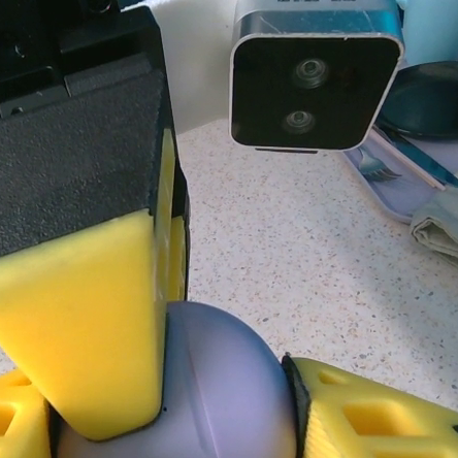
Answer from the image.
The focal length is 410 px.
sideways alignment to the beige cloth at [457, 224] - 24 centimetres to the right
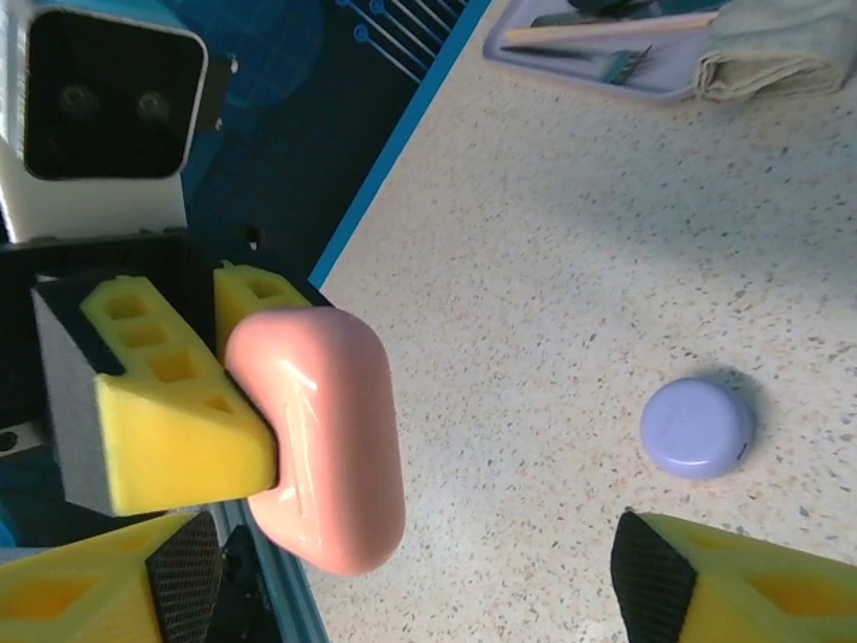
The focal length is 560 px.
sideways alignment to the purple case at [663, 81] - 17 centimetres to the right
